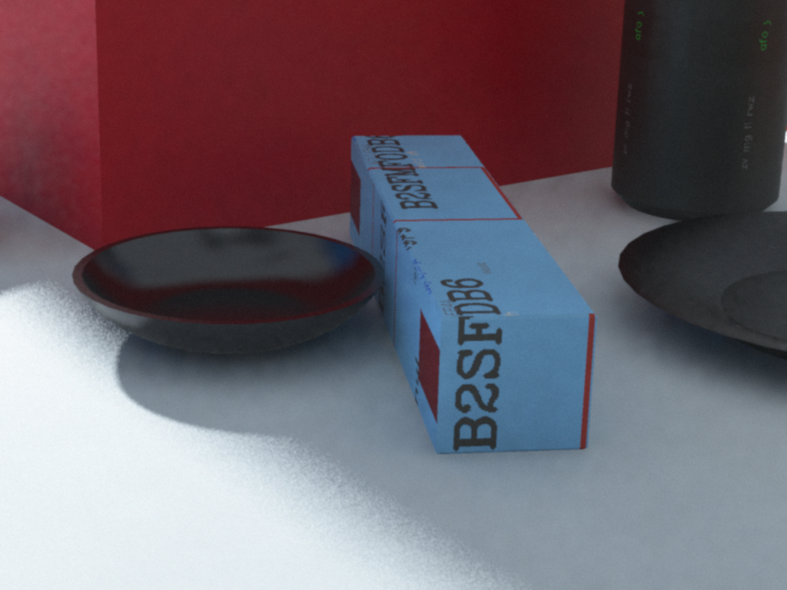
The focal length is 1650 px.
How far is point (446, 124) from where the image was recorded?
67.1 centimetres

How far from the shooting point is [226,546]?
1.270 ft

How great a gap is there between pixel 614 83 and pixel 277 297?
24.1 cm

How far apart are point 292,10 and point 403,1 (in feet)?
0.17

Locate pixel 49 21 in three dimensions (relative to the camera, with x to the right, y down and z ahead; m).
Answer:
(-0.124, -0.099, 0.596)

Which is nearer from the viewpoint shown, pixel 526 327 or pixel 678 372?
pixel 526 327

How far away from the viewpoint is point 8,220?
63.0cm

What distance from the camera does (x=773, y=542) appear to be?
39.7cm

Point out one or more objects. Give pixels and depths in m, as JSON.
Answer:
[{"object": "bowl", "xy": [228, 286], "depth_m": 0.551}]

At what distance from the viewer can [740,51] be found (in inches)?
24.65

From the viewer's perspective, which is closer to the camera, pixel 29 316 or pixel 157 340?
pixel 157 340

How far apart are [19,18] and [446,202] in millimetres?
195

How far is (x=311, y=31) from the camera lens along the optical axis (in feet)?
2.03

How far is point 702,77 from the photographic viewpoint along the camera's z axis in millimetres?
630

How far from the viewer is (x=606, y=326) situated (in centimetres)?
53.8

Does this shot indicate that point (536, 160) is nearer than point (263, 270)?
No

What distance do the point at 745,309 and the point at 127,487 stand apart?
228 millimetres

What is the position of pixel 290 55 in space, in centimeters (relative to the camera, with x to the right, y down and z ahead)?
(-3.8, -9.0, 61.7)
